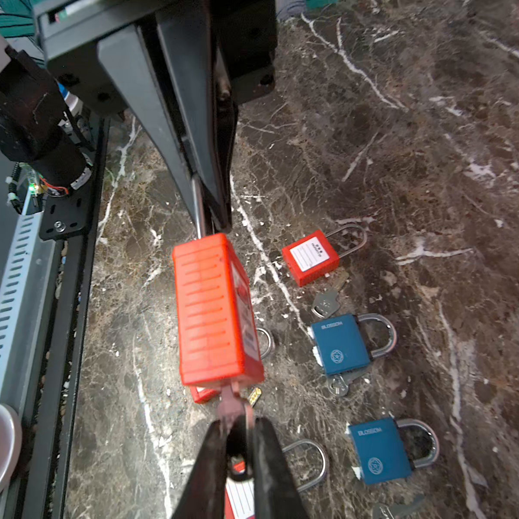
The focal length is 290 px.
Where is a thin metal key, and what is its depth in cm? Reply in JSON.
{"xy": [325, 303], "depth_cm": 28.9}
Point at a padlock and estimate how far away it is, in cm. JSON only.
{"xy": [386, 463], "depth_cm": 21.8}
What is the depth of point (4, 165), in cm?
49.0
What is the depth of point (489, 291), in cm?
26.7
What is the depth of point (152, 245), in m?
0.364
